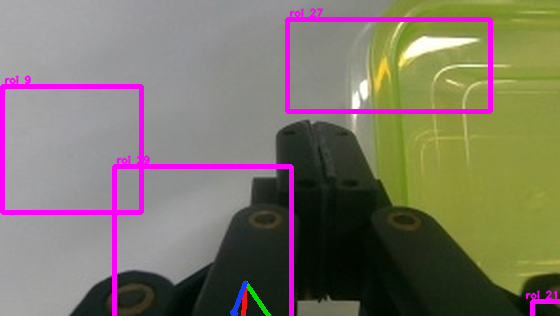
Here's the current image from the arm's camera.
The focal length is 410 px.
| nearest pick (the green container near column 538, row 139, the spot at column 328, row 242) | spot at column 328, row 242 |
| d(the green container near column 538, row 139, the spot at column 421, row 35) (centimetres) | 5.7 |
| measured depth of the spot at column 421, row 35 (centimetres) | 15.3 |
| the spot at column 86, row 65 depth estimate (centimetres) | 14.1 |
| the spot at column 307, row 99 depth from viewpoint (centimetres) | 14.4 |
